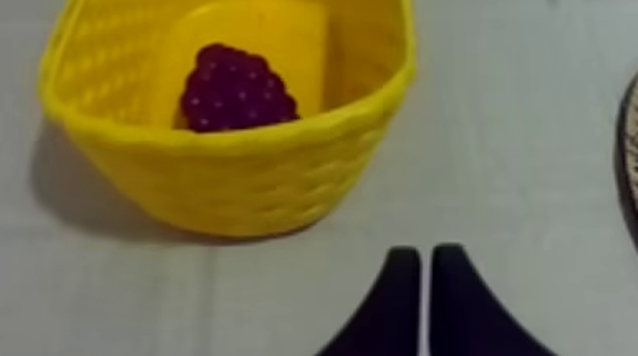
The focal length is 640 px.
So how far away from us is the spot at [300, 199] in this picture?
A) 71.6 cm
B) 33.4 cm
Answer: B
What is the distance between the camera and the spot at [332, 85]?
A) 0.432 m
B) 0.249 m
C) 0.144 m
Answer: A
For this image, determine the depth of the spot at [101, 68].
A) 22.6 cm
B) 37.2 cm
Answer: B
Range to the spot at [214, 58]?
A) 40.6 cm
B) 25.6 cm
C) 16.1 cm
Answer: A
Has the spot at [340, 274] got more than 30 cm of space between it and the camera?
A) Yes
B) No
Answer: A
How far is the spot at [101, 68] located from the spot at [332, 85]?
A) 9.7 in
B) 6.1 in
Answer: B
